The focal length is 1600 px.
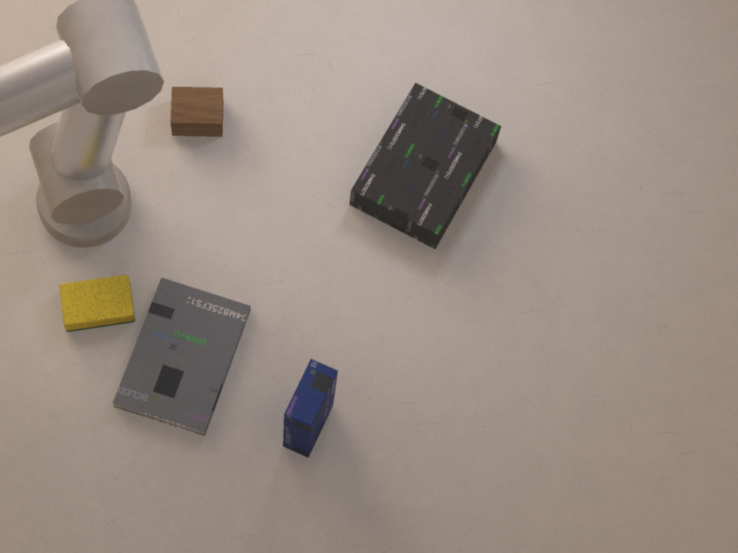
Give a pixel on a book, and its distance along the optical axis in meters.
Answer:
(182, 356), 2.359 meters

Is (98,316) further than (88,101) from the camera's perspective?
Yes

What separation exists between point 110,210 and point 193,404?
0.311 metres

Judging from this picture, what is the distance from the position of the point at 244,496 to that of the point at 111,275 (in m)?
0.396

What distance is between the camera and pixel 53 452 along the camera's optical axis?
2317mm

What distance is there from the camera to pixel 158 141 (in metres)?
2.498

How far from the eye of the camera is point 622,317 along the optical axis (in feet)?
8.010

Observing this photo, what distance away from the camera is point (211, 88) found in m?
2.483

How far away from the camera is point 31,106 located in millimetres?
2047

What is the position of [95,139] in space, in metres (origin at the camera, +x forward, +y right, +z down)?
(2.171, -0.371, -0.186)

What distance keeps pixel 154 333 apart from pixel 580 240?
67.0cm

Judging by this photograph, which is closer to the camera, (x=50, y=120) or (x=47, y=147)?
(x=47, y=147)

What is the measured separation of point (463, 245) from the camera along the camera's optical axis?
8.095ft

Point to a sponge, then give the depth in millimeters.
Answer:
[97,302], 2368 millimeters

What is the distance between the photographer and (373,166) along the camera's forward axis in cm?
244.0

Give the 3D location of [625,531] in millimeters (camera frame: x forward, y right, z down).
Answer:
(2326, 373, 371)

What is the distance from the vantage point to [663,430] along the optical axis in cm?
238.3

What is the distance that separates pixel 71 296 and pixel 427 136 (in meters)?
0.591

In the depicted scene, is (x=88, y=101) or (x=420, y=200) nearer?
(x=88, y=101)
